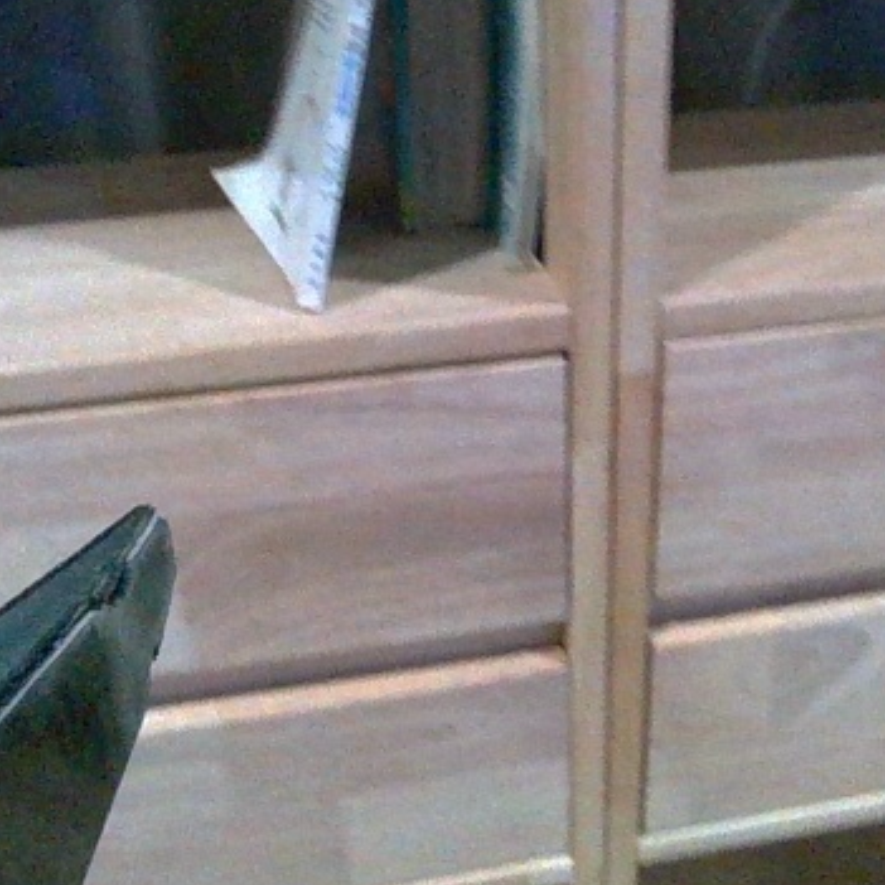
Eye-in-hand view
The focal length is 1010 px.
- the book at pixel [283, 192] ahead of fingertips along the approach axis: 325 mm.
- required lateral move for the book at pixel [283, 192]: Left.
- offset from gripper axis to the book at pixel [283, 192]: 90 mm to the left, 91 mm down.
